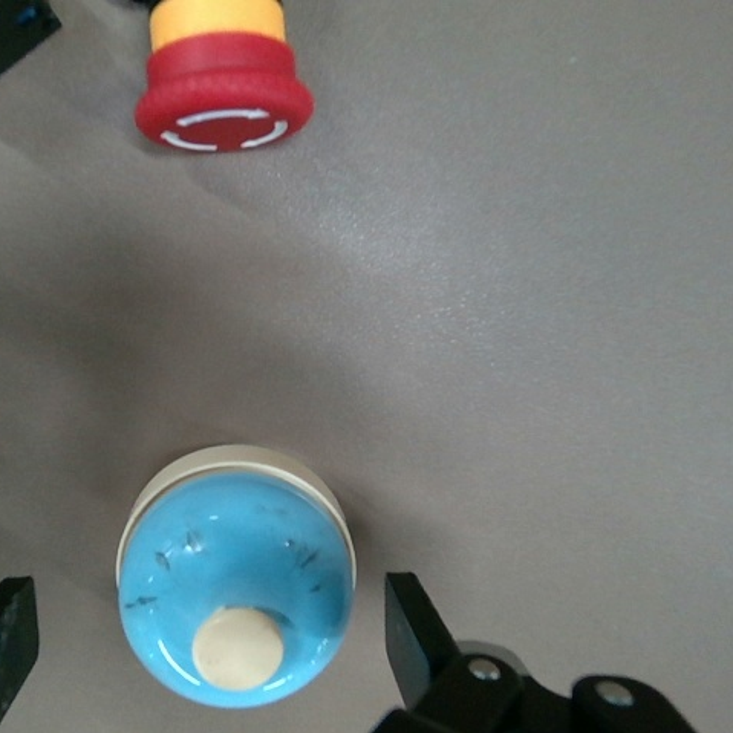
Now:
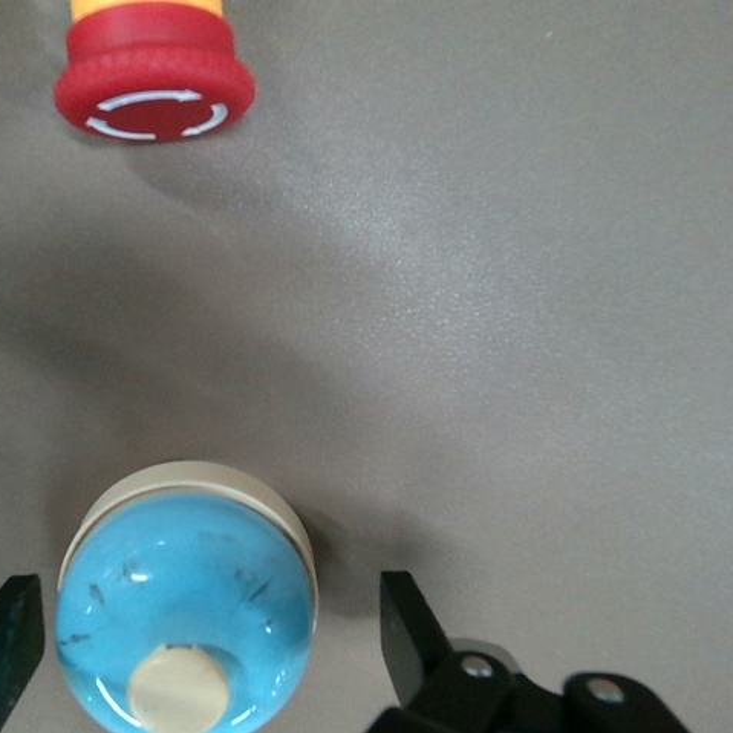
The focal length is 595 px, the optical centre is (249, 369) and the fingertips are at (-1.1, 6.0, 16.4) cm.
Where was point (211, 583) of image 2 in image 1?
[266, 551]
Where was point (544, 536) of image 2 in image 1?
[555, 522]
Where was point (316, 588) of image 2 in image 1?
[354, 562]
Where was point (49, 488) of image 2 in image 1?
[106, 468]
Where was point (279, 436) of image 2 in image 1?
[319, 424]
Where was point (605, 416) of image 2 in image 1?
[618, 408]
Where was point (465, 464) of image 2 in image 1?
[489, 451]
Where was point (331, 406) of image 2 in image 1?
[368, 395]
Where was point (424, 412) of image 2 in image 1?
[453, 402]
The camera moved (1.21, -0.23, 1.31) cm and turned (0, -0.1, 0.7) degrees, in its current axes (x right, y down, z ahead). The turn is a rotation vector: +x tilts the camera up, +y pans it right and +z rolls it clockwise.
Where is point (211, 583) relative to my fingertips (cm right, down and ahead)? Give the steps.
Match in image 1: (266, 551)
Lens distortion: small
Without the rotation = (266, 551) rotated by (0, 0.1, -0.7) degrees = (269, 551)
Disparity in x = 269 - 211 = 58 px
Pixels from centre = 269 - 249 = 20 px
Depth = (focal length * move right - pixels from centre * move ahead) / disparity = (595 * 1.21 - 20 * 1.31) / 58 = (719.95 - 26.2) / 58 = 693.75 / 58 = 12.0 cm
Right of the camera = (x - centre x) * depth / focal length = (211 - 249) * 12.0 / 595 = -0.8 cm
Down from the camera = (y - centre y) * depth / focal length = (583 - 369) * 12.0 / 595 = 4.3 cm
Offset = (right, down, depth) - fingertips = (-0.8, 4.3, 12.0) - (-1.1, 6.0, 16.4) = (0.3, -1.7, -4.4) cm
Between the fingers? no
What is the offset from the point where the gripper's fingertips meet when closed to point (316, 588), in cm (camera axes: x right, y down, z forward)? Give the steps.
Match in image 1: (354, 562)
Lens distortion: small
Without the rotation = (354, 562) rotated by (0, 0.1, -0.7) degrees = (357, 561)
Disparity in x = 357 - 316 = 41 px
Pixels from centre = 357 - 249 = 108 px
Depth = (focal length * move right - pixels from centre * move ahead) / disparity = (595 * 1.21 - 108 * 1.31) / 41 = (719.95 - 141.48) / 41 = 578.47 / 41 = 14.1 cm
Right of the camera = (x - centre x) * depth / focal length = (316 - 249) * 14.1 / 595 = 1.6 cm
Down from the camera = (y - centre y) * depth / focal length = (588 - 369) * 14.1 / 595 = 5.2 cm
Offset = (right, down, depth) - fingertips = (1.6, 5.2, 14.1) - (-1.1, 6.0, 16.4) = (2.7, -0.8, -2.3) cm
Between the fingers? maybe
